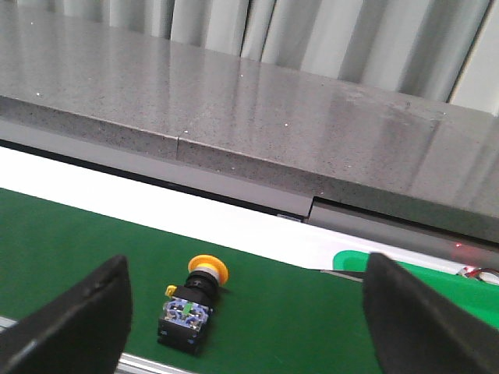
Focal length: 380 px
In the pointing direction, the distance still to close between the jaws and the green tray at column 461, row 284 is 296 millimeters.
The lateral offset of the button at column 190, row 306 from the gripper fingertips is 48 millimeters left.
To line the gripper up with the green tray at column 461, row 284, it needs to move 260 millimeters right.
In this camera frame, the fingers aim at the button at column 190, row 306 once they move down.
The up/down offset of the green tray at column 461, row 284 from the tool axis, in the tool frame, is 216 millimeters down.
